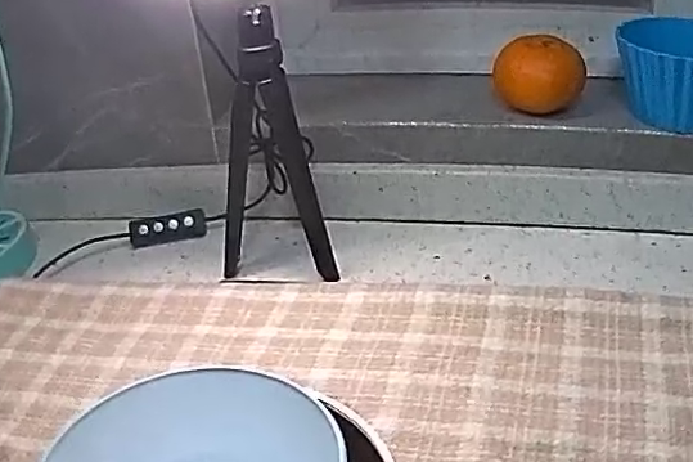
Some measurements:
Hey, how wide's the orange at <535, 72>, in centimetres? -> 7.5 cm
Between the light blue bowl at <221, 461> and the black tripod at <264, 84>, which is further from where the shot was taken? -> the black tripod
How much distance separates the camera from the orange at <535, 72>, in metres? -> 0.594 m
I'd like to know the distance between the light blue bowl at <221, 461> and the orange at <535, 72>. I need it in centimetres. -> 43.3 cm
